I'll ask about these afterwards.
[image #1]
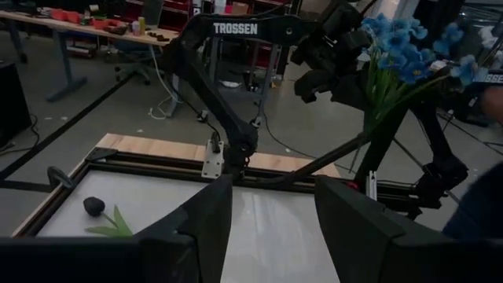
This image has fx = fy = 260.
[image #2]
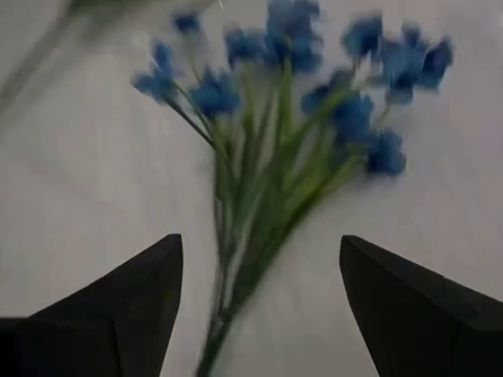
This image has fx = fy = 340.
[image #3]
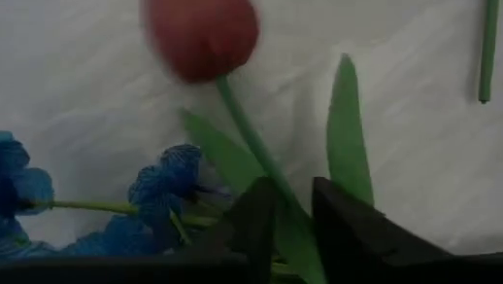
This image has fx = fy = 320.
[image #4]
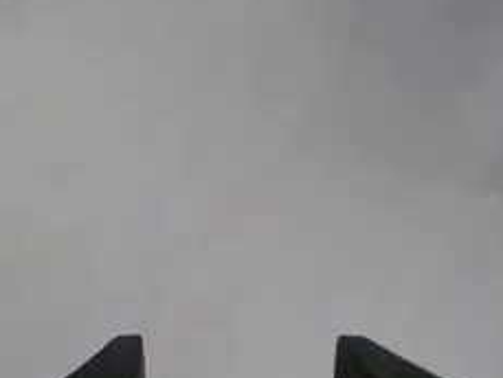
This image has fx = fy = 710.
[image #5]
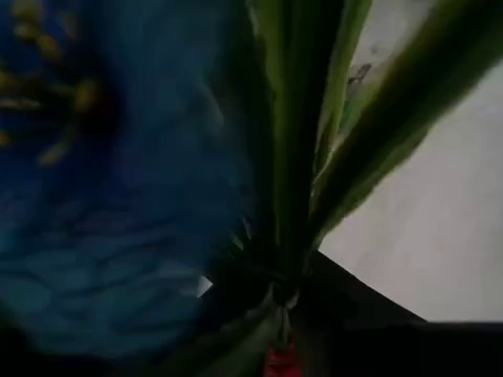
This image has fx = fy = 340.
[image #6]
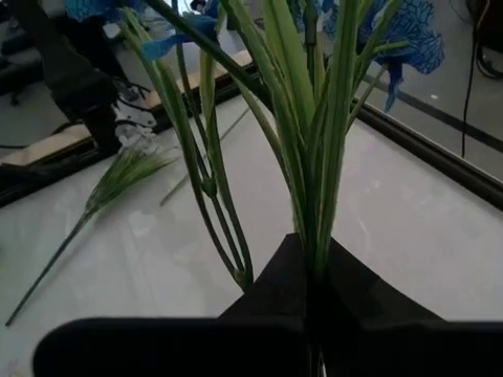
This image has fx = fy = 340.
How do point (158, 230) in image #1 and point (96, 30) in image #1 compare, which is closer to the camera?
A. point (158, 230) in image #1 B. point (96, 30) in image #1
A
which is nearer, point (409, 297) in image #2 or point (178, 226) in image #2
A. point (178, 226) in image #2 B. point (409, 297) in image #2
B
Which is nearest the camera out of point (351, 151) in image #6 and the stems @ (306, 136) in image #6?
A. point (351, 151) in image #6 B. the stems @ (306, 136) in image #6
B
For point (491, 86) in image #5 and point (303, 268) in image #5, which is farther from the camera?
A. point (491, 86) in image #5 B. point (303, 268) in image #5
A
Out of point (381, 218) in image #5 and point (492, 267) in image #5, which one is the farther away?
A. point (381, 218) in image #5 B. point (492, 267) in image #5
A
